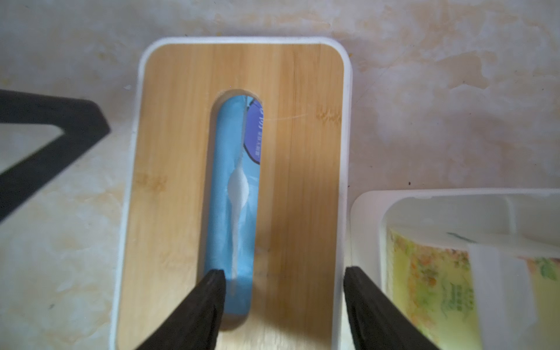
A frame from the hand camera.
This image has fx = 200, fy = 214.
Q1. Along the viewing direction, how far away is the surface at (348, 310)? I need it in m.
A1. Approximately 0.093 metres

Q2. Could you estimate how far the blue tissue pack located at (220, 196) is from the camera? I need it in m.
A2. Approximately 0.114 metres

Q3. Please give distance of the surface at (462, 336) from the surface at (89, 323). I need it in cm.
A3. Approximately 28.0 centimetres

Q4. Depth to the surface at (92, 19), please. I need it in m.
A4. Approximately 0.194 metres

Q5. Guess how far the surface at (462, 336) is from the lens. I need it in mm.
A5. Approximately 101 millimetres

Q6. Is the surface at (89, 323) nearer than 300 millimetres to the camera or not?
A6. Yes

